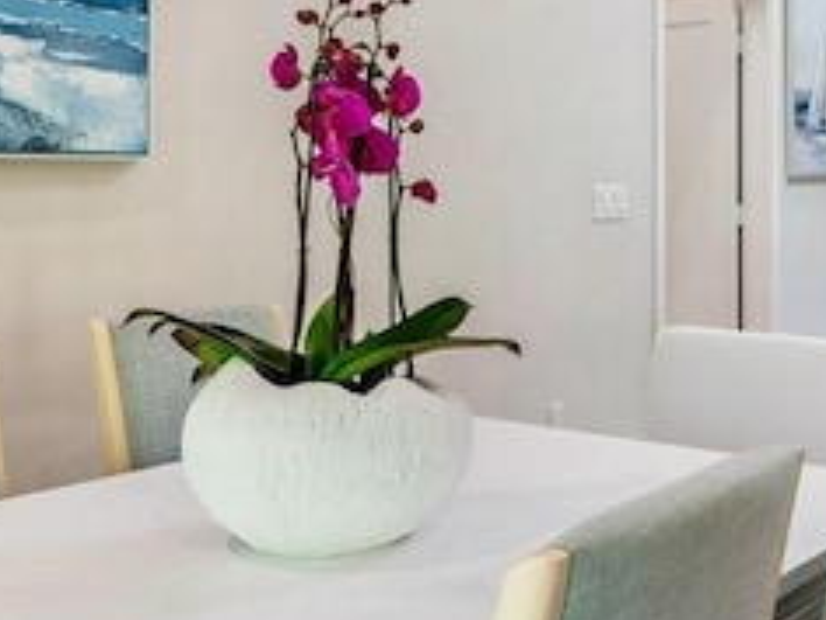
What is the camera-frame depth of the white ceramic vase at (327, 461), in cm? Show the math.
Opposite edges: (181, 443), (466, 470)
True span across the line of sight ≈ 33.1 cm
Span in pixels = √((466 - 181)² + (470 - 443)²) = 286 px
Focal length ≈ 1260 px
Distance from the camera = focal length · true span / span in pixels = 1260 · 33.1 / 286 = 145.8 cm
